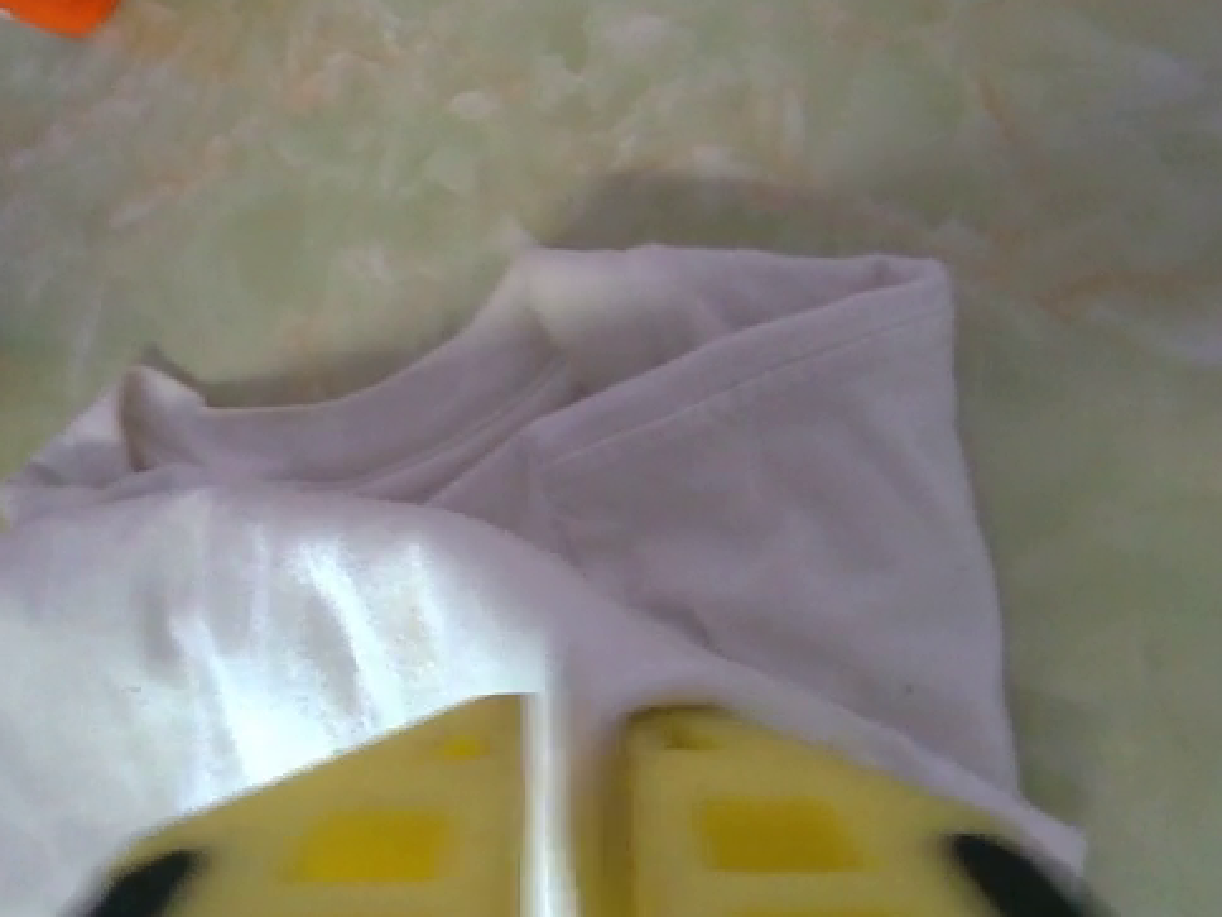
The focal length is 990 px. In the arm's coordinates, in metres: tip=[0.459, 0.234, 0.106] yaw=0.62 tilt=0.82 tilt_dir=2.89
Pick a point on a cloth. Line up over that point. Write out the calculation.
Cloth: at (698, 503)
Spot straight below the gripper: (849, 641)
Error right in the image ~ -0.024 m
Error up in the image ~ 0.023 m
Image right, in the arm's axes = (cos(yaw), sin(yaw)) = (cos(0.62), sin(0.62)) = (0.814, 0.581)
Image up, in the arm's axes = (-sin(yaw), cos(yaw)) = (-0.581, 0.814)
Move = error right * image right + error up * image up = -0.024 * (0.814, 0.581) + 0.023 * (-0.581, 0.814) = (-0.033, 0.005) m
Goal = tip + move = (0.459, 0.234) + (-0.033, 0.005) = (0.426, 0.239) m
Length of the move = sqrt((-0.033)**2 + 0.005**2) = 0.033 m
Lined up before moving (within 0.02 m)? 0.033 >= 0.02, so no
